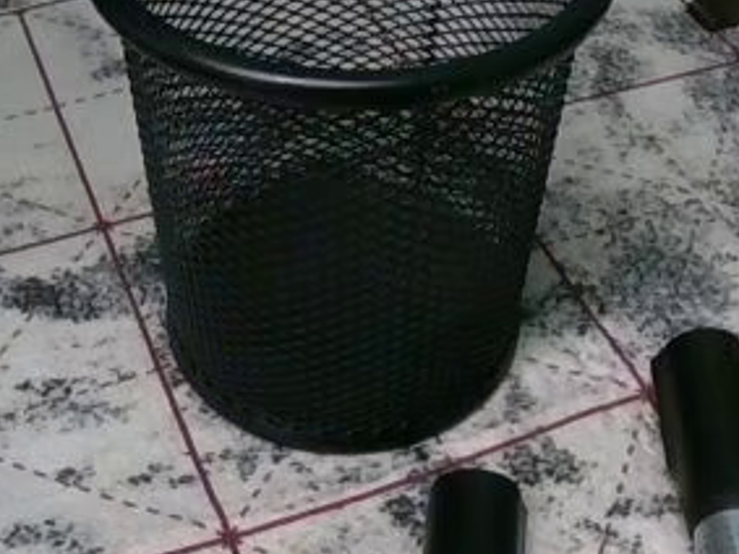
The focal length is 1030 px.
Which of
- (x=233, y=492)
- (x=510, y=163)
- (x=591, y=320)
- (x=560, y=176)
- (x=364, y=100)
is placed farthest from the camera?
(x=560, y=176)

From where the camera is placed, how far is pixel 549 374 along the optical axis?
0.234 m

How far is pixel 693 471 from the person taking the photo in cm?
20.3

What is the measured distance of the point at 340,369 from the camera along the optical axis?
7.91 inches

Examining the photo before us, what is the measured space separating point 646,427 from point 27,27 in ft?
0.713

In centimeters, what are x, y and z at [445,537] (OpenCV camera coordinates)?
(1.4, 4.9, 18.8)

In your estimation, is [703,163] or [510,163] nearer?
[510,163]

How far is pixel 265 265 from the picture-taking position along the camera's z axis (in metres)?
0.184

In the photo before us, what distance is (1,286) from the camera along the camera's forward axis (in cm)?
24.9

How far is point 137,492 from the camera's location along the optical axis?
0.686 ft

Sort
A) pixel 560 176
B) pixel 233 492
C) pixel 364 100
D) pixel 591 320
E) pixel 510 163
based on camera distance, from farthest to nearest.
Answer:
pixel 560 176 → pixel 591 320 → pixel 233 492 → pixel 510 163 → pixel 364 100

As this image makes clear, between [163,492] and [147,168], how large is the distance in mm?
66

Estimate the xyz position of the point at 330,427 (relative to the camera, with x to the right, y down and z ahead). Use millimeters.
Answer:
(-8, 32, 213)

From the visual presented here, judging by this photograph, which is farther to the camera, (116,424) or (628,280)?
(628,280)

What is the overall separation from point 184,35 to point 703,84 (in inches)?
7.90

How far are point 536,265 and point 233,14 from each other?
93mm

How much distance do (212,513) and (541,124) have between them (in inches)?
3.93

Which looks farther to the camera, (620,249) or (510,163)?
(620,249)

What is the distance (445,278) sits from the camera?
7.48 inches

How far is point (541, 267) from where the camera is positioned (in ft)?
0.845

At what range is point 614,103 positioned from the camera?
303mm

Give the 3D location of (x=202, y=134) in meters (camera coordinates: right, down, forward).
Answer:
(-0.026, -0.022, 0.167)
